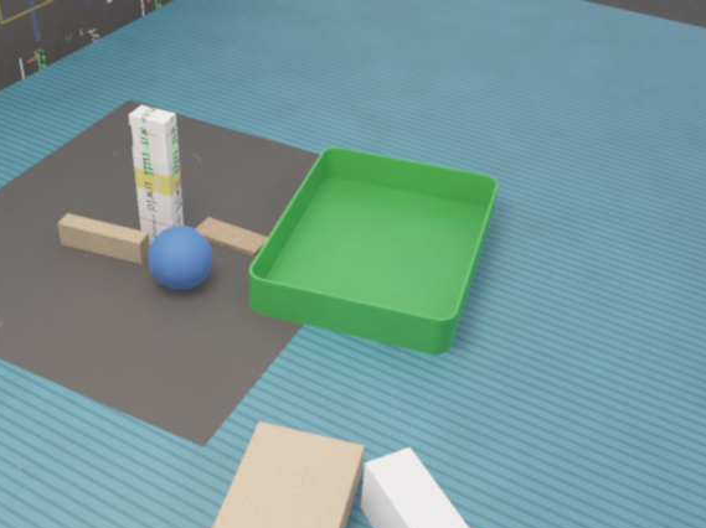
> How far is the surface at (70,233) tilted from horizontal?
89°
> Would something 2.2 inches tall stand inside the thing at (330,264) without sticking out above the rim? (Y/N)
N
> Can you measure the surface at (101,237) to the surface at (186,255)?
4.3 inches
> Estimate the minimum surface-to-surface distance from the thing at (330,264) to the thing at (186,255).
1.5 inches
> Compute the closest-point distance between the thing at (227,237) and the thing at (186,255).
1.7 inches
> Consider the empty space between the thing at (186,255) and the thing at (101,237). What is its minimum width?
0.8 inches
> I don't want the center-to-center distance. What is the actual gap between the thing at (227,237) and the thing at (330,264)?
0.6 inches
